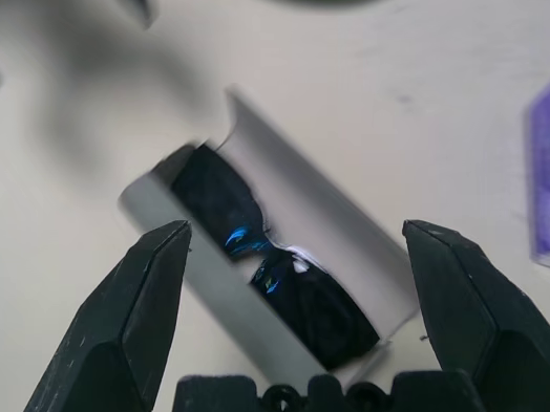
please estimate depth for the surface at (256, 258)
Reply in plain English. Relative to the camera, the surface at (256, 258) sits at a depth of 21 cm.
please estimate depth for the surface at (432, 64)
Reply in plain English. Relative to the camera, the surface at (432, 64) sits at a depth of 32 cm.
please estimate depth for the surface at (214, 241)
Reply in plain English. Relative to the camera, the surface at (214, 241) sits at a depth of 22 cm.
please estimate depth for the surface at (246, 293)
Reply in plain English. Relative to the camera, the surface at (246, 293) sits at a depth of 20 cm.
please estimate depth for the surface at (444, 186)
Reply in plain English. Relative to the camera, the surface at (444, 186) sits at a depth of 27 cm.
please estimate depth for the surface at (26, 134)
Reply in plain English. Relative to the camera, the surface at (26, 134) sits at a depth of 25 cm.
